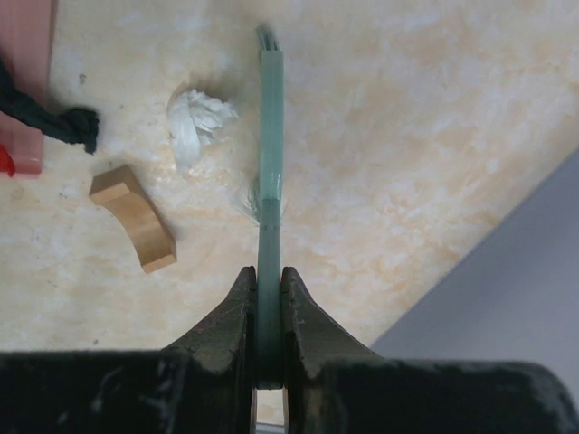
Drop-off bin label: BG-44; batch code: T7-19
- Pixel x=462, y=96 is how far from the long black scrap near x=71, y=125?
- approx. 27.4 cm
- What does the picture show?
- It shows a black gripper with a long grey-green item over a pale surface, near a crumpled white scrap, a tan curved block and a dark strip.
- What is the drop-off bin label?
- The drop-off bin label is BG-44.
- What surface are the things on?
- They are on a cream surface with mottled tan patches.
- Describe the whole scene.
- A black gripper reaches in from the bottom, with a long grey-green item between its jaws. A crumpled white scrap and a tan curved block lie to the left on a mottled cream surface. At the left edge, a dark strip of material lies over something pink, and a plain grey area fills the lower right.
